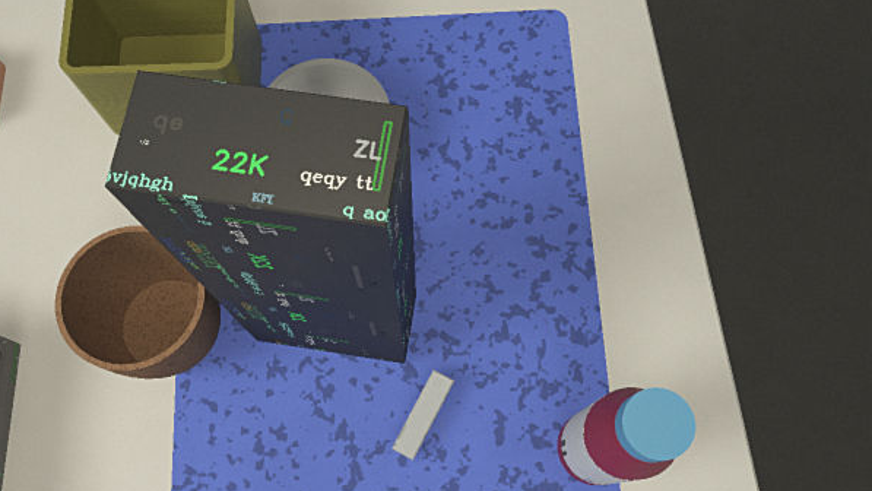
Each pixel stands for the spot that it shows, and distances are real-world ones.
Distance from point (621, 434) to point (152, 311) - 28.4 cm
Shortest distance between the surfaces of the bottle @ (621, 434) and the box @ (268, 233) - 9.7 cm
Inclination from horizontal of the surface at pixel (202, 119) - 0°
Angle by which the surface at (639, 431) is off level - 0°
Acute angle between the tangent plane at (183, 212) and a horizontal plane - 90°
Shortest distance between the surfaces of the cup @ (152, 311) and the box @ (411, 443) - 11.7 cm
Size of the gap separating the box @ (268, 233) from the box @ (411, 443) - 1.7 cm
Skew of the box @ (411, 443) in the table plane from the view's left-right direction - 63°
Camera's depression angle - 71°
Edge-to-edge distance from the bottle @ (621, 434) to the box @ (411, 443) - 6.7 cm
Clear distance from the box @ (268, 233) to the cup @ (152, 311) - 1.5 cm
